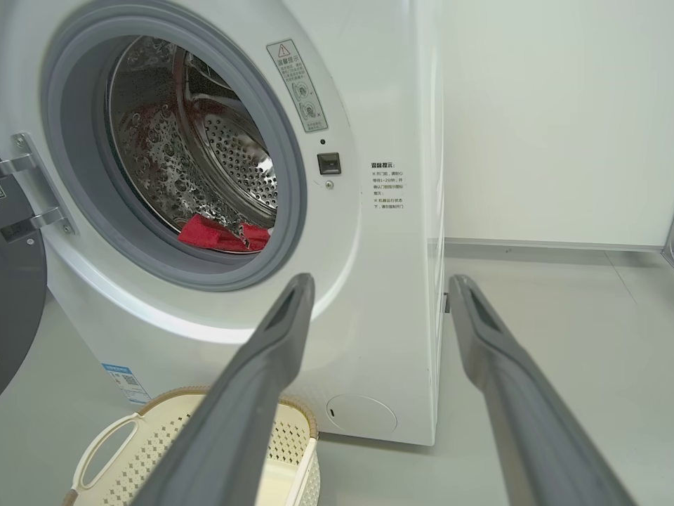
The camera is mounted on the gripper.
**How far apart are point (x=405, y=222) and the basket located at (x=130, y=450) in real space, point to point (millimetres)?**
They're about 481 millimetres apart.

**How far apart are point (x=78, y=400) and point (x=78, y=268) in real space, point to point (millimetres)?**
They're about 403 millimetres apart.

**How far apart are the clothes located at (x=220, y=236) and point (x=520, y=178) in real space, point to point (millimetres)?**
They're about 676 millimetres apart.

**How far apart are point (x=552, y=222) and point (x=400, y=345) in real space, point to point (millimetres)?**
They're about 650 millimetres apart.

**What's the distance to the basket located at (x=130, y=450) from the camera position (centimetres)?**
It's roughly 48.3 centimetres from the lens.

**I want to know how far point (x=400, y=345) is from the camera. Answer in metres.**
The camera is 0.402 metres from point (x=400, y=345).

